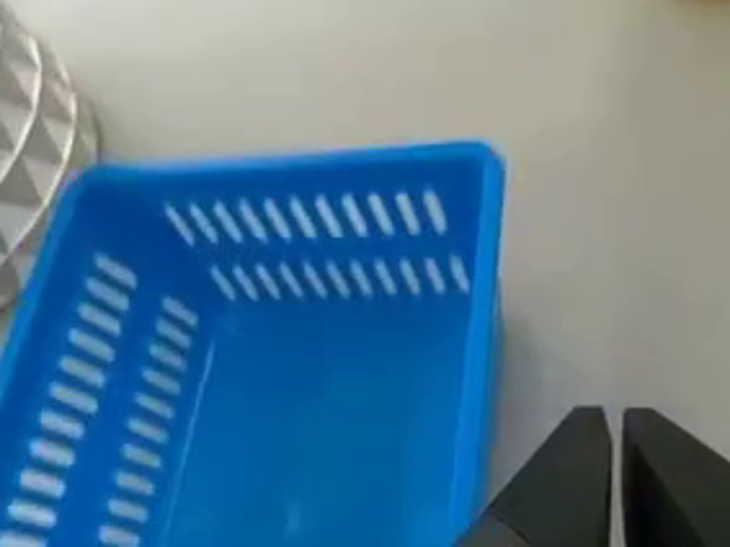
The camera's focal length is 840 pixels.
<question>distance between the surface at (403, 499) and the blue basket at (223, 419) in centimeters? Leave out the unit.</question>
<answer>5.9</answer>
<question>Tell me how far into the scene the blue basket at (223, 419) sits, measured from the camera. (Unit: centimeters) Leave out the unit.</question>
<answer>24.2</answer>
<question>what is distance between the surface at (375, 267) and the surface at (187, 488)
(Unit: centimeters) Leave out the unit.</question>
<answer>7.8</answer>
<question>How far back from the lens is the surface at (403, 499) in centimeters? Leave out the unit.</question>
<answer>21.2</answer>
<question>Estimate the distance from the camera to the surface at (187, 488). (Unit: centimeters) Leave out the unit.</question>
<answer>23.6</answer>
